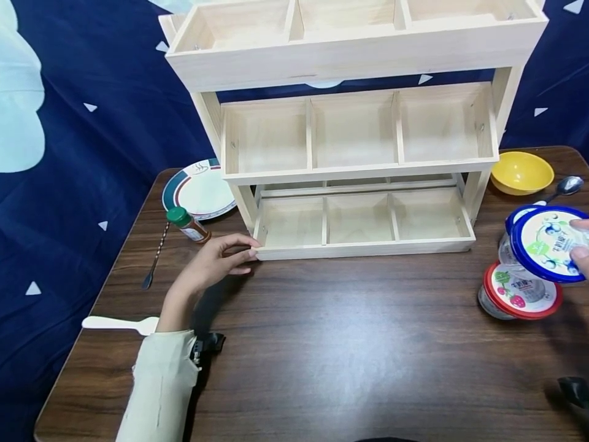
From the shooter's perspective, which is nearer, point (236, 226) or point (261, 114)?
point (261, 114)

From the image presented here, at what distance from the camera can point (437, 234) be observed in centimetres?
53.0

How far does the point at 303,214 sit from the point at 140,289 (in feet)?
1.143

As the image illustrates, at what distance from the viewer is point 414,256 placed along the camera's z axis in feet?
1.694

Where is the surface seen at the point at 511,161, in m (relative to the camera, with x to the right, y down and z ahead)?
(0.441, -0.134, 0.528)

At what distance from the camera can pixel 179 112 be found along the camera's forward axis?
2.204 feet

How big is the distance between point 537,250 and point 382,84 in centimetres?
38.9

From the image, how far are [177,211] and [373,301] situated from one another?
395 mm

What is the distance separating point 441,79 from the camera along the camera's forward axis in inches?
19.29

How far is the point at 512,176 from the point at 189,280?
0.637 metres

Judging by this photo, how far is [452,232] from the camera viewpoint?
1.724 feet

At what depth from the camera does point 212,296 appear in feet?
1.825

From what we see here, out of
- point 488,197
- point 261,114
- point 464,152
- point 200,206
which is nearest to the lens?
point 464,152

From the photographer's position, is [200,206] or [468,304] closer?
[468,304]

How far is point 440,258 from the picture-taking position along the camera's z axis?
1.651 ft

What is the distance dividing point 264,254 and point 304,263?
7.6 cm

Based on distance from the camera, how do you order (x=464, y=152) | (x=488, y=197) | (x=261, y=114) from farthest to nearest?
(x=488, y=197) > (x=261, y=114) > (x=464, y=152)

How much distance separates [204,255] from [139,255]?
0.809 ft

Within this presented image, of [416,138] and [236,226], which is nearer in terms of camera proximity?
[416,138]

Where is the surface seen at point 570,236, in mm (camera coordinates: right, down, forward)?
(313, 20, 285)

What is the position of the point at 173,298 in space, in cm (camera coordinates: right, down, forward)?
(-16.8, 12.0, 43.8)

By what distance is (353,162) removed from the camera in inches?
17.57

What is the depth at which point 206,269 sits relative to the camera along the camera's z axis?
46.4 cm
